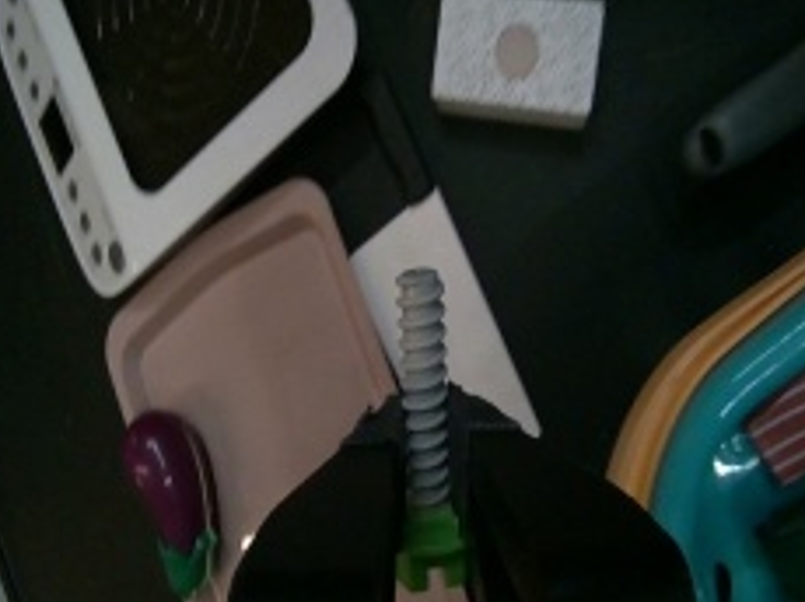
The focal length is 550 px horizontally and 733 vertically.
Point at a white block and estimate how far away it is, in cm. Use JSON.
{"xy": [498, 57], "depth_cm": 24.4}
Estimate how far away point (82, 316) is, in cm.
32.8
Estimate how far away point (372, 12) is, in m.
0.28
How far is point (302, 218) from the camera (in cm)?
28.3
